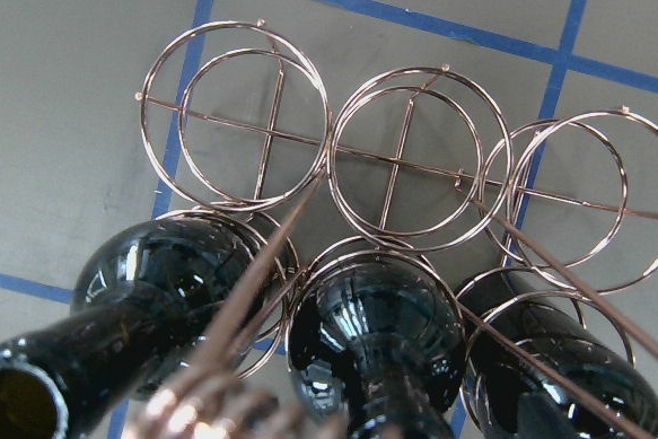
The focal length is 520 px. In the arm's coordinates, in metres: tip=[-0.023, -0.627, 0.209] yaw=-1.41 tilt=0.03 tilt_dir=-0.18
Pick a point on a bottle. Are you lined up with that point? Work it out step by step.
Bottle: at (150, 287)
Spot straight below the gripper: (397, 417)
Gap right in the picture ≈ -0.080 m
Gap up in the picture ≈ 0.039 m
Picture right, in the arm's axes = (cos(yaw), sin(yaw)) = (cos(-1.41), sin(-1.41)) = (0.160, -0.987)
Picture up, in the arm's axes = (-sin(yaw), cos(yaw)) = (0.987, 0.160)
Move = gap right · picture right + gap up · picture up = -0.080 · (0.160, -0.987) + 0.039 · (0.987, 0.160) = (0.026, 0.085) m
New position = tip + move = (-0.023, -0.627) + (0.026, 0.085) = (0.003, -0.542) m
Distance to move = √(0.026² + 0.085²) = 0.089 m
Lined up (within 0.02 m)? 0.089 ≥ 0.02, so no
